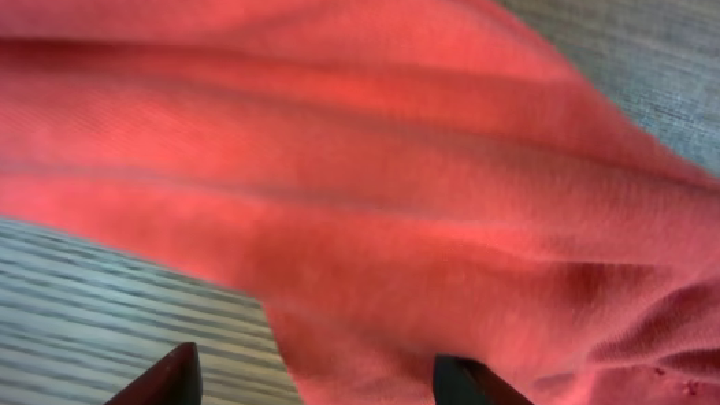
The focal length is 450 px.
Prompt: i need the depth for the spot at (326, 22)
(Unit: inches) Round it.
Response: 4 in or so.

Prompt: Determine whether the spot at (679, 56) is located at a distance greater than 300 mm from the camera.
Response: nope

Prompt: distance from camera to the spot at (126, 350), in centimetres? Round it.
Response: The depth is 15 cm.

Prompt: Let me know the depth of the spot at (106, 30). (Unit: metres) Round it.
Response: That's 0.11 m.

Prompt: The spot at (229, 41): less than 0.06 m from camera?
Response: nope

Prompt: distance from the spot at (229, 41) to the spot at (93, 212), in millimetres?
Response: Close to 66 mm.

